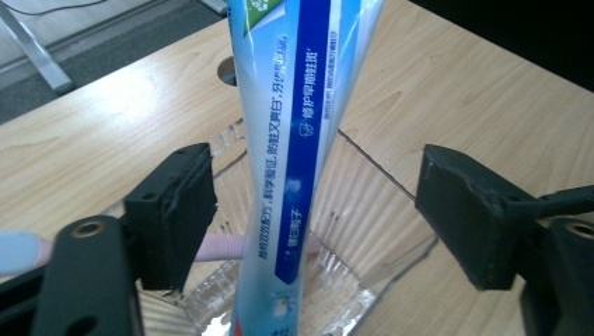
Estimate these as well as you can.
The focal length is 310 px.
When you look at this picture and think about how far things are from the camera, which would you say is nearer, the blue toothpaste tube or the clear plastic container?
The blue toothpaste tube

